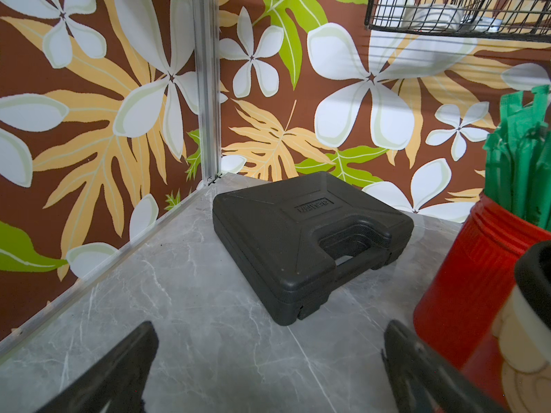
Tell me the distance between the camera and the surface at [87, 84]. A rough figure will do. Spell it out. Twenty-seven centimetres.
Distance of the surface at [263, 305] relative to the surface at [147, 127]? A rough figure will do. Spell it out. Thirty-two centimetres.
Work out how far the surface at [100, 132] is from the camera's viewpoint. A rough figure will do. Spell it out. Thirty centimetres.
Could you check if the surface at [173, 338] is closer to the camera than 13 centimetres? No.
